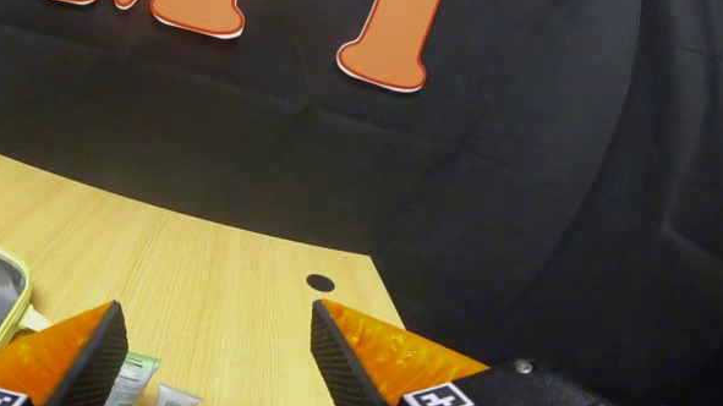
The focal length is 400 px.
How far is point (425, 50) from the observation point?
591 millimetres

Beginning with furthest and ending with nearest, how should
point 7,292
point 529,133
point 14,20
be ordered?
1. point 529,133
2. point 14,20
3. point 7,292

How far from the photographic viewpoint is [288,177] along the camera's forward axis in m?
0.656

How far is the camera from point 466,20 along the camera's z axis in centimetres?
58.5

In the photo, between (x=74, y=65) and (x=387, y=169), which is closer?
(x=74, y=65)

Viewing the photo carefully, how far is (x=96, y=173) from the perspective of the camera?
22.71 inches

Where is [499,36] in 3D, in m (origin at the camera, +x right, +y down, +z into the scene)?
(0.271, -0.305, 0.614)

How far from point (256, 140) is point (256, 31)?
0.647ft

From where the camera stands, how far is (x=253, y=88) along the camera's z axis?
0.557 meters

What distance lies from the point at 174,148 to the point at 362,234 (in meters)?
0.390

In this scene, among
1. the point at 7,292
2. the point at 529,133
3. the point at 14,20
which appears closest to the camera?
the point at 7,292

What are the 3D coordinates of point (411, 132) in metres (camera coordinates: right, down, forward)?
(0.089, -0.130, 0.661)

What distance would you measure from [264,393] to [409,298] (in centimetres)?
51.5

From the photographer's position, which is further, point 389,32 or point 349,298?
point 349,298

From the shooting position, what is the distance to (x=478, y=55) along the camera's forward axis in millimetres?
622

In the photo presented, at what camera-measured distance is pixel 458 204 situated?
2.507 ft

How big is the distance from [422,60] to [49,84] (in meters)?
0.631

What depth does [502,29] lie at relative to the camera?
61.0cm

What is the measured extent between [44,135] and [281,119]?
433mm

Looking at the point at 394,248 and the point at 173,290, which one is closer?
the point at 173,290

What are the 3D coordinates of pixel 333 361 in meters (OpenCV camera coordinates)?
(-0.005, 0.063, 0.129)

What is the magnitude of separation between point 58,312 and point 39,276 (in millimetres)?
72

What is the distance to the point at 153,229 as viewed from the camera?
0.586 metres
